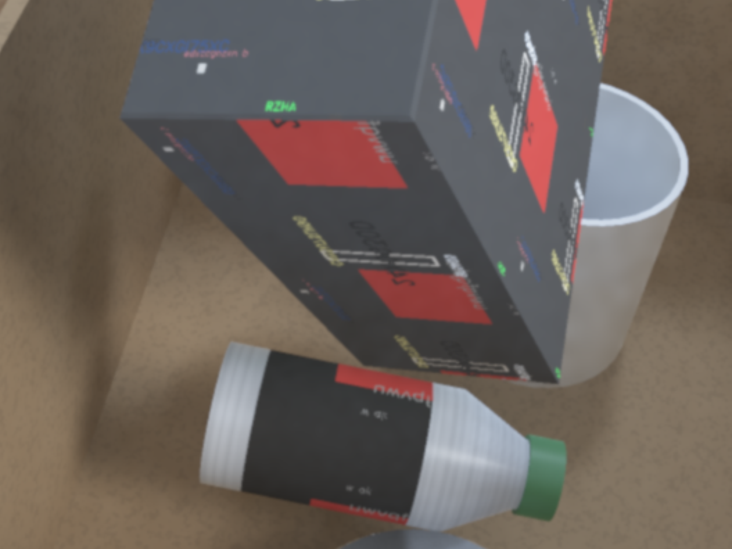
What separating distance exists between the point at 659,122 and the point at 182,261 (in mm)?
230

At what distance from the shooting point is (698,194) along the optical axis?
0.624 metres

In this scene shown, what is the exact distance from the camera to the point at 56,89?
0.379 metres

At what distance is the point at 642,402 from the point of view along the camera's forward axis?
534 millimetres

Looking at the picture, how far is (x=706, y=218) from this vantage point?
0.617m

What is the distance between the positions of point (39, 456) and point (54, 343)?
0.042 m

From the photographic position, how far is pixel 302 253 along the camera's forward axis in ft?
0.903

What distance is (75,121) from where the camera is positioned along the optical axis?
0.405m

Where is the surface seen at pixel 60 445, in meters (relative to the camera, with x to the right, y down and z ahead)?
(-0.116, 0.065, 0.450)

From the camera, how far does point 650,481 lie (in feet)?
1.663

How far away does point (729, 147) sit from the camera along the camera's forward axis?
59.8 cm

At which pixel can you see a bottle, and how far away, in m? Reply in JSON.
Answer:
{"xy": [372, 444], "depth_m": 0.413}

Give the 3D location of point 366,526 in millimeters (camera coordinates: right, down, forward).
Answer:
(0, 102, 481)
